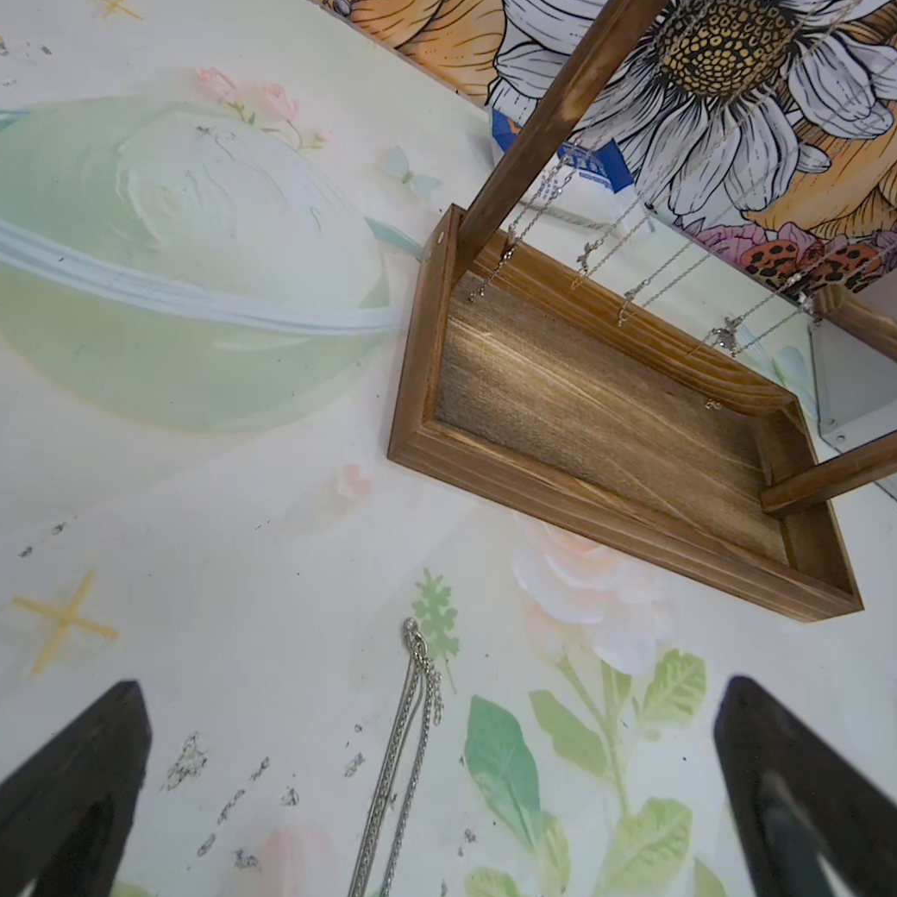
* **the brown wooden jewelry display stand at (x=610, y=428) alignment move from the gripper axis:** 10.8 cm right, then 10.0 cm down
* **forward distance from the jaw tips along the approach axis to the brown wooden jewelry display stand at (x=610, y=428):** 25.7 cm
